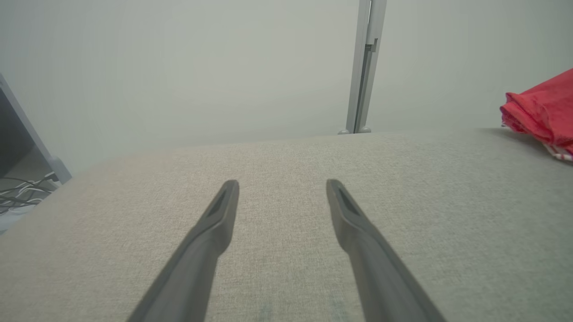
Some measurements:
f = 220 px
Distance of the spot at pixel (351, 203) from the lens in millimetres?
87

Tell me the distance from the viewpoint to the spot at pixel (483, 93). I need it in millimetres.
689

What distance is the spot at pixel (361, 136) from the camera at in millimetres?
385

From the camera, how far is the spot at pixel (454, 65) in millimetres?
638

I want to know how far the spot at pixel (331, 280) is from the camera. I need it in millimetres.
163

What distance is there between the spot at pixel (454, 65) and the spot at pixel (296, 97) in millimetres?
490

The spot at pixel (296, 97) is how far from the camera in millimetres?
635

